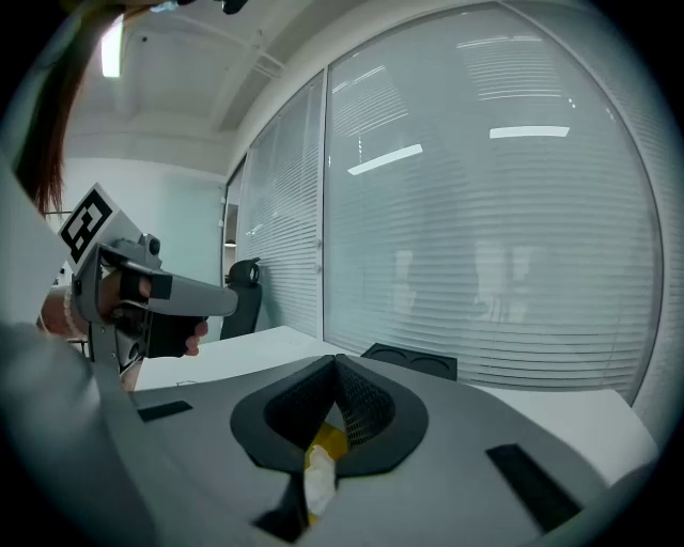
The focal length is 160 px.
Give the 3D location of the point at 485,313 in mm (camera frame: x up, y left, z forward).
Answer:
(-93, -327, 288)

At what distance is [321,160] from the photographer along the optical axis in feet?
1.997

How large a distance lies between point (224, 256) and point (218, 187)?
3.324 feet

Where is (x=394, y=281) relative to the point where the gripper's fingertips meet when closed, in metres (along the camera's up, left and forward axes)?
(0.028, -0.157, 0.333)

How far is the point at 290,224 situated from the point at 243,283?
440mm

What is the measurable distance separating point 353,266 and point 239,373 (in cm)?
46.5

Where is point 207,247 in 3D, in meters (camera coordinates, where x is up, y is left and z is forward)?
(0.342, 1.789, 1.792)

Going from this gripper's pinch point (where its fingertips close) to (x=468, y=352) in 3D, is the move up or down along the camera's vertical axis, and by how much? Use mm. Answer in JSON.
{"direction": "down", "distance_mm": 139}

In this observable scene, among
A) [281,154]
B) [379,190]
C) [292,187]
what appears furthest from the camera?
[281,154]

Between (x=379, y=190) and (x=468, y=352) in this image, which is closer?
(x=468, y=352)

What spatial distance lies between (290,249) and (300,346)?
0.453 metres

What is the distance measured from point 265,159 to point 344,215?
0.996m

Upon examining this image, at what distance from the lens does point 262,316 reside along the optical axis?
1.000 metres

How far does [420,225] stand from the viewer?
1.269 ft

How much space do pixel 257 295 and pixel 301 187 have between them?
578 mm

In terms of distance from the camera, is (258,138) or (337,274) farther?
(258,138)

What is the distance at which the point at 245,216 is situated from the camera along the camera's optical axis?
121.2 cm

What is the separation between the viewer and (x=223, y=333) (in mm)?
897

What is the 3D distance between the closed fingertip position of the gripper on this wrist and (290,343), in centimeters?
53.9

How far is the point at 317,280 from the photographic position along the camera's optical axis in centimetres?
61.1

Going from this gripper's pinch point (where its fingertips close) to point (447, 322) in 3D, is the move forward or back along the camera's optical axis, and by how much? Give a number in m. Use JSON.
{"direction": "forward", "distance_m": 0.241}

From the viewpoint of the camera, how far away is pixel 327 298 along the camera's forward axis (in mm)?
602

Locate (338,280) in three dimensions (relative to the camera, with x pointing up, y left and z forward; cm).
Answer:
(-2.7, 1.1, 57.2)

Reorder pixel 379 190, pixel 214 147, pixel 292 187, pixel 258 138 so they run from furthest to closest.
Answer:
pixel 214 147 > pixel 258 138 > pixel 292 187 > pixel 379 190

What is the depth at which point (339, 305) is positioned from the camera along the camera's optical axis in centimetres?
57.1

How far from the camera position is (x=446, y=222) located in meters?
0.344

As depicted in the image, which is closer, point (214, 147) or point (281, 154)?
point (281, 154)
